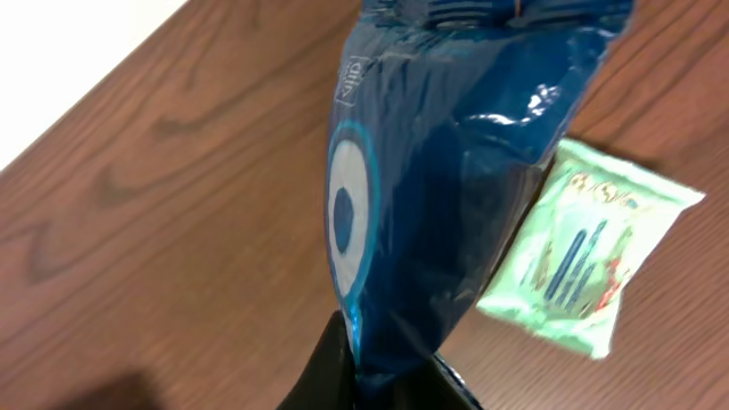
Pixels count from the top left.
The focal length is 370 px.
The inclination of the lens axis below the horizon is 82°.
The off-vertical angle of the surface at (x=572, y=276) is 77°.
